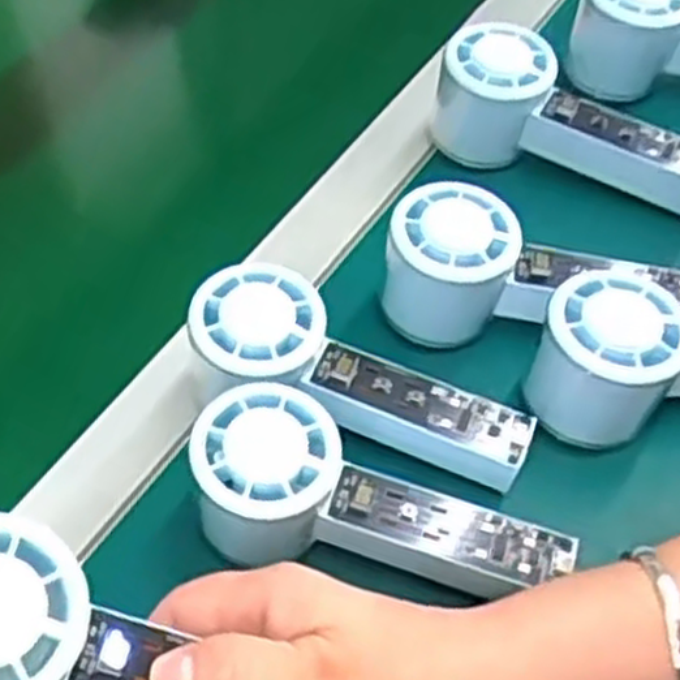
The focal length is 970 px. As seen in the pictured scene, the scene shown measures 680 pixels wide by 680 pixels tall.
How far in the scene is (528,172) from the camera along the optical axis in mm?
541

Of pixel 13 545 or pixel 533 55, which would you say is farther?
pixel 533 55

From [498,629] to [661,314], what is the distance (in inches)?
6.29

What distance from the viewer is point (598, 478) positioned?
0.436 meters

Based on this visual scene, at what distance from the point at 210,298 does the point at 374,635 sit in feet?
0.549

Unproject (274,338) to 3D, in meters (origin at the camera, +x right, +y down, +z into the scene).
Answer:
(-0.028, -0.001, 0.407)

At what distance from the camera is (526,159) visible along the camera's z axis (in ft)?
1.760

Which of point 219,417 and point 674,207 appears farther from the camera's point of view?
point 674,207

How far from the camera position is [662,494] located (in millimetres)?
439

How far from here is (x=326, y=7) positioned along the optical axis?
1.377 meters

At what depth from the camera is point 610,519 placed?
0.430 m

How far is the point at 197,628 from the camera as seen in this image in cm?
33.3

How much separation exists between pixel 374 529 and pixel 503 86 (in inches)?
9.71

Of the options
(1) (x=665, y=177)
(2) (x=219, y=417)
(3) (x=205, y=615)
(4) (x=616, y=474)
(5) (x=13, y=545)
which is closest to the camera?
(5) (x=13, y=545)

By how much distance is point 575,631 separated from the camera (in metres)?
0.324

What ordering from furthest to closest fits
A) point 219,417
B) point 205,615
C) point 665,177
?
point 665,177
point 219,417
point 205,615

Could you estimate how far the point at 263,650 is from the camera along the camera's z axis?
0.305 meters

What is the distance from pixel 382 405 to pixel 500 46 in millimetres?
222

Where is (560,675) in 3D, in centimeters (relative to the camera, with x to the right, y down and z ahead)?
(7.0, 10.7, 32.0)

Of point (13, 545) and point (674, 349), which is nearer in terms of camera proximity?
point (13, 545)

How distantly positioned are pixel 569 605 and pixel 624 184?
0.269m

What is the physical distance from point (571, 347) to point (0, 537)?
0.765 ft

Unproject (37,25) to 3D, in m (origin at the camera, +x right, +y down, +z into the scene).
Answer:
(-0.513, -0.533, 1.601)
